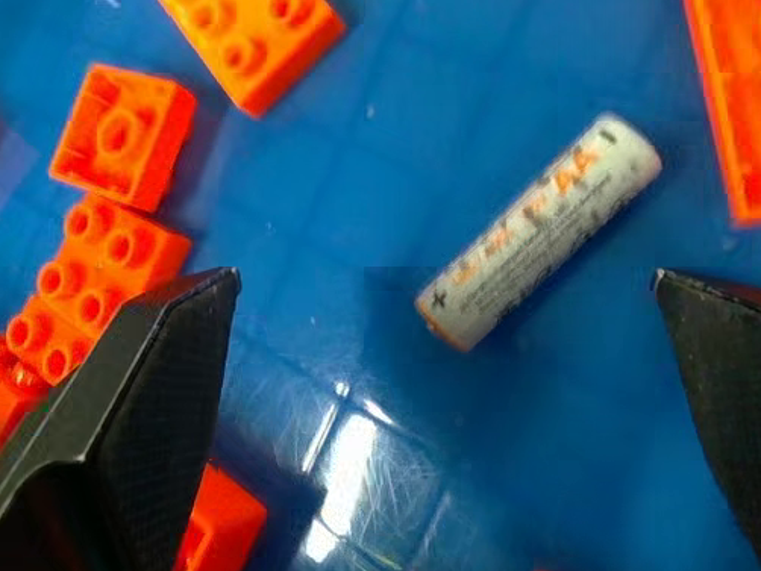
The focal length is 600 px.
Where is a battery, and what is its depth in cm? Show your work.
Pixel: (540, 230)
Endpoints: (433, 331), (642, 133)
Apparent size = √((642 − 433)² + (331 − 133)²) = 288 px
Actual size ≈ 5.1 cm
Distance = focal length × actual size / apparent size = 600 × 5.1 / 288 = 10.6 cm
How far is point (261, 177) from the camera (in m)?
0.150
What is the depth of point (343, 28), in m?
0.147
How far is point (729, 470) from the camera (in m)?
0.081
